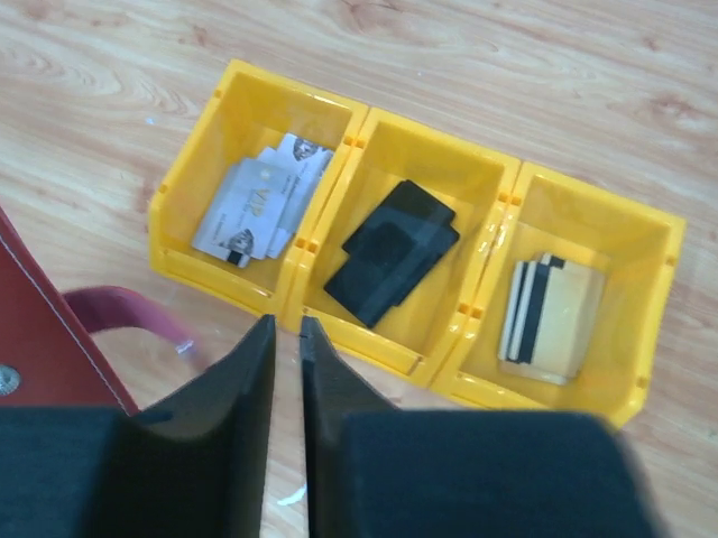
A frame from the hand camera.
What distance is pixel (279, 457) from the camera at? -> 37.7 cm
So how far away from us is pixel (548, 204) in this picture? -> 39.3 cm
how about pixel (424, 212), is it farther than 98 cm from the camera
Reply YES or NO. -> NO
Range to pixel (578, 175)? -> 45.1 cm
